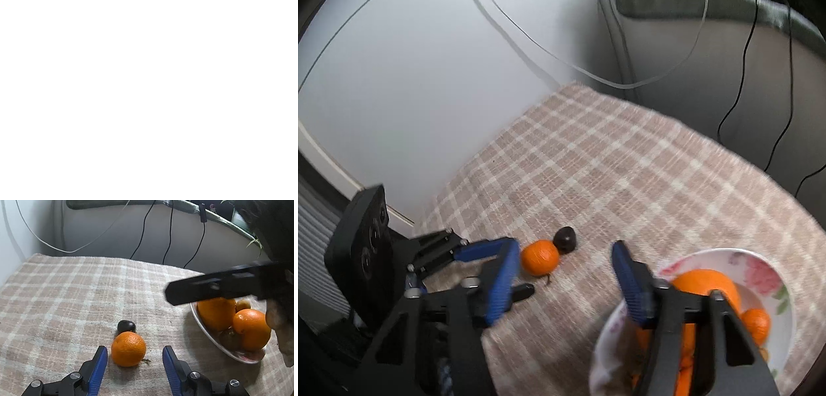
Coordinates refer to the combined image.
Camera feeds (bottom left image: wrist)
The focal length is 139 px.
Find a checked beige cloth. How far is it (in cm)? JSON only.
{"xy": [51, 303], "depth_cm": 18.3}
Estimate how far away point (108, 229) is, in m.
0.382
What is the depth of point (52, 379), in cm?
11.2
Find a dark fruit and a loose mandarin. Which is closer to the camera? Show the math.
Dark fruit: pixel (126, 327), depth: about 16.2 cm
Loose mandarin: pixel (128, 348), depth: about 12.8 cm
Depths: 12.8 < 16.2
Closer to the camera: loose mandarin
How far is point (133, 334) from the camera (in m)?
0.143
